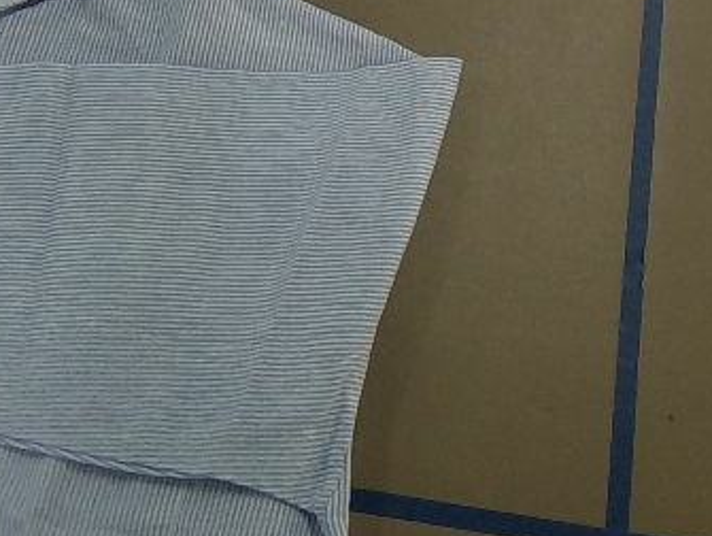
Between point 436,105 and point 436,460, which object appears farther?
point 436,105

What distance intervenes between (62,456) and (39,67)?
0.190 m

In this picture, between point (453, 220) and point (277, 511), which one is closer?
point (277, 511)

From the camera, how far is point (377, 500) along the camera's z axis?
43.3 centimetres

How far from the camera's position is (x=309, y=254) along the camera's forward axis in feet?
1.490

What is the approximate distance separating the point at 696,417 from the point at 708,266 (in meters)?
0.072

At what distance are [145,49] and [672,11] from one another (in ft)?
0.891

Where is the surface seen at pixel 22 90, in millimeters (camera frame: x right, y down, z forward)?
(-163, -87, 476)

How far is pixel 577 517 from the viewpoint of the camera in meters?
0.433

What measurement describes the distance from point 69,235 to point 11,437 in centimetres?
9.4

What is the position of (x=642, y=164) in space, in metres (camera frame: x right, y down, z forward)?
(0.140, -0.051, 0.479)

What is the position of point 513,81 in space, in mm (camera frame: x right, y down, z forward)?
(79, -94, 490)

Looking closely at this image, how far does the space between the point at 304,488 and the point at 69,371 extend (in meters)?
0.116

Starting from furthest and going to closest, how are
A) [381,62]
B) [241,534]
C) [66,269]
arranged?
[381,62]
[66,269]
[241,534]

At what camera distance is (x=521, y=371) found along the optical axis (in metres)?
0.450

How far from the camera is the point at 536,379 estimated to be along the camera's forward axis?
0.449 metres

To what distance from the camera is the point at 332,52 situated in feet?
1.606

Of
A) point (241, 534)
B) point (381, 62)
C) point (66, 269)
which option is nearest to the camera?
point (241, 534)

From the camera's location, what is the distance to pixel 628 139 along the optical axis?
48.3 cm

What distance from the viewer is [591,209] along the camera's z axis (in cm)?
47.3

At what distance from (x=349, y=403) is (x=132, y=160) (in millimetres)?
156

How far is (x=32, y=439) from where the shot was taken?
428mm
